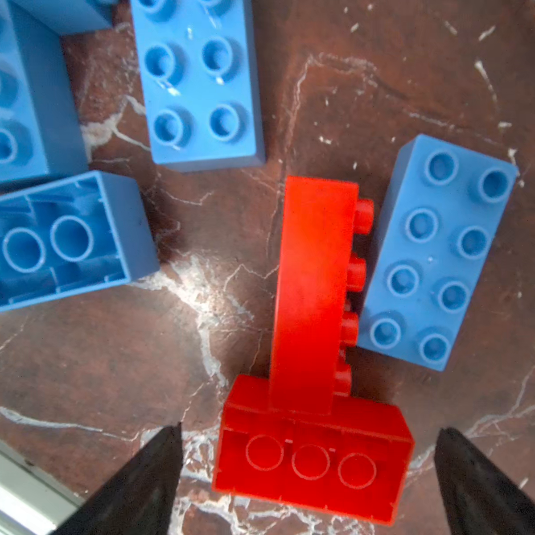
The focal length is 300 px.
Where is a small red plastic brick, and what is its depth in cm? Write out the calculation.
Position in the image: (323, 463)
Edge pixels: (220, 431), (407, 468)
Apparent span = √((407 - 220)² + (468 - 431)²) = 191 px
Actual span ≈ 6.5 cm
Depth = focal length · actual span / apparent span = 300 · 6.5 / 191 = 10.2 cm
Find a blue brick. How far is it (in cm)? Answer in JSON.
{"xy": [450, 184], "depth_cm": 9.0}
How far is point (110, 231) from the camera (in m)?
0.10
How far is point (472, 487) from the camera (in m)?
0.07
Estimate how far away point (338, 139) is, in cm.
10.7
